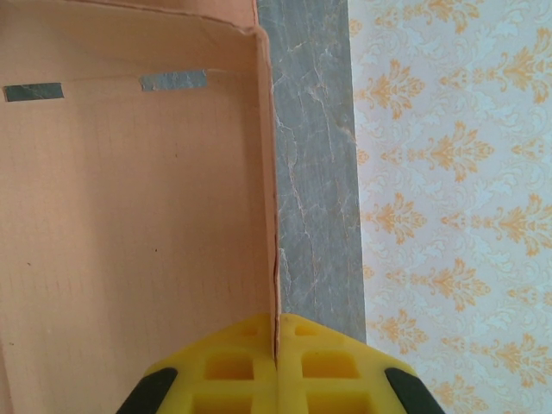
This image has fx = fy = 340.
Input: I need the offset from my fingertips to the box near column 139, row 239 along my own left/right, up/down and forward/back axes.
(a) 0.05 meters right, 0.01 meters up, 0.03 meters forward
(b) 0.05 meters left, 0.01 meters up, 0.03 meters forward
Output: (b) 0.05 meters left, 0.01 meters up, 0.03 meters forward
